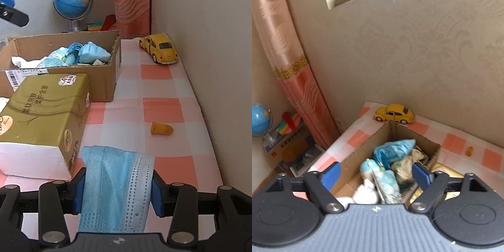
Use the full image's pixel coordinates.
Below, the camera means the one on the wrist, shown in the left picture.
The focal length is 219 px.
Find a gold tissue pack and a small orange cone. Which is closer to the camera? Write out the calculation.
Gold tissue pack: at (44, 122), depth ~ 21.6 cm
Small orange cone: at (162, 129), depth ~ 27.0 cm
Compare the depths: 21.6 < 27.0
Answer: gold tissue pack
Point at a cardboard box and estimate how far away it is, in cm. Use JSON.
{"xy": [109, 80], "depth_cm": 30.3}
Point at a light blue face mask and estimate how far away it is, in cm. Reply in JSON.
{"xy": [117, 180], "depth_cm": 12.3}
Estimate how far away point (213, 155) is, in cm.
24.6
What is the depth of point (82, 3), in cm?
100.0
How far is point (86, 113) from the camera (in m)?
0.296
